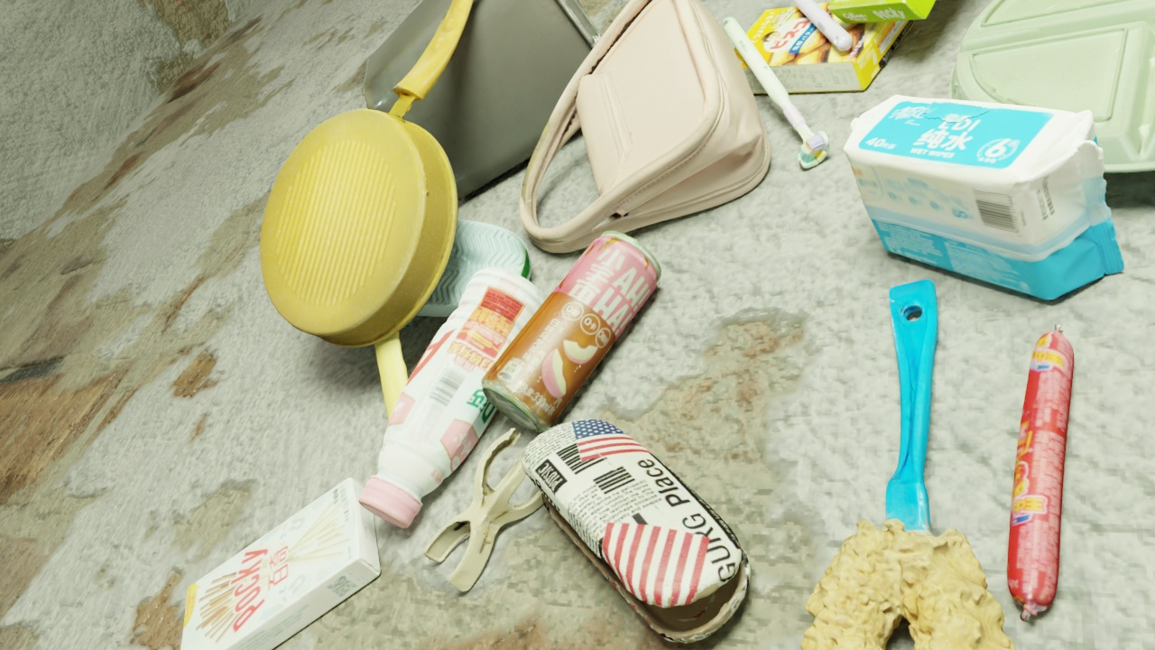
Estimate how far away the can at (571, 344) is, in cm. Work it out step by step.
Endpoints: (638, 242), (506, 415)
True span ≈ 15.3 cm
Span in the image = √((638 − 506)² + (415 − 242)²) = 218 px
Focal length ≈ 830 px
Depth = focal length × true span ÷ span in the image = 830 × 15.3 ÷ 218 = 58.3 cm
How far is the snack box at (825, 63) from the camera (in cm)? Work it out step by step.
Endpoints: (747, 30), (894, 49)
True span ≈ 12.6 cm
Span in the image = √((894 − 747)² + (49 − 30)²) = 148 px
Depth = focal length × true span ÷ span in the image = 830 × 12.6 ÷ 148 = 70.7 cm
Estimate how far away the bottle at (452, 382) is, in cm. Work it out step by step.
Endpoints: (511, 274), (388, 522)
True span ≈ 20.3 cm
Span in the image = √((511 − 388)² + (522 − 274)²) = 277 px
Depth = focal length × true span ÷ span in the image = 830 × 20.3 ÷ 277 = 60.8 cm
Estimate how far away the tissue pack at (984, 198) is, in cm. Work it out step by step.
Endpoints: (858, 187), (1109, 208)
True span ≈ 13.8 cm
Span in the image = √((1109 − 858)² + (208 − 187)²) = 252 px
Depth = focal length × true span ÷ span in the image = 830 × 13.8 ÷ 252 = 45.5 cm
